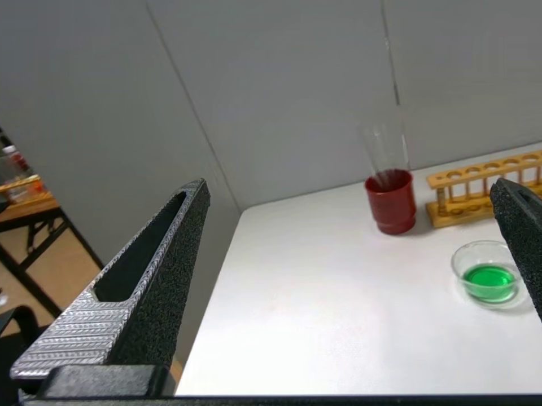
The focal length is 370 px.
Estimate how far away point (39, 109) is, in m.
0.749
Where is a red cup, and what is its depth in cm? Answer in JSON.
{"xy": [393, 198], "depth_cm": 58.5}
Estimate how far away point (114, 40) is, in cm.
67.1
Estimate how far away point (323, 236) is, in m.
0.676
